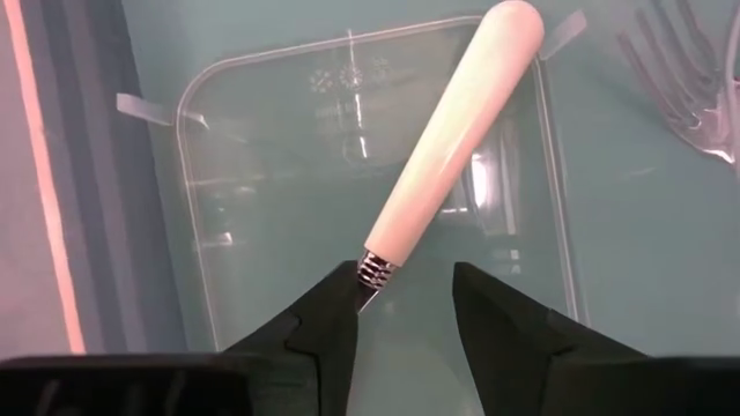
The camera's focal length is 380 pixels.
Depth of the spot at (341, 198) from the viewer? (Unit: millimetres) ~120 mm
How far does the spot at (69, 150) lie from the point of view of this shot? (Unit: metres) ~0.098 m
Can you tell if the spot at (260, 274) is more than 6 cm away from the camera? yes
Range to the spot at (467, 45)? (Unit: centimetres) ~11.7 cm
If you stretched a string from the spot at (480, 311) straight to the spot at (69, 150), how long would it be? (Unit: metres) ~0.112 m
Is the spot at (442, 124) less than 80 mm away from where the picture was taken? no
